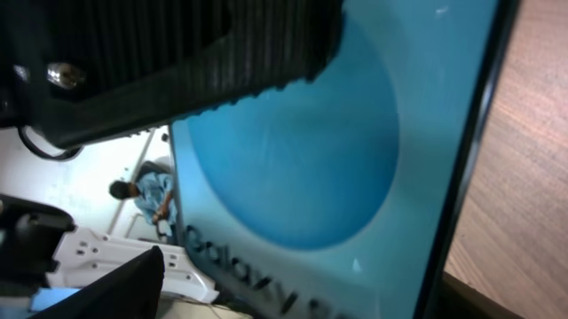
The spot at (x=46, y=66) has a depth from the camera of 5.8 centimetres.
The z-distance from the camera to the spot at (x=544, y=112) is 28.1 centimetres.
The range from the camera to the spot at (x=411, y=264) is 4.7 centimetres.
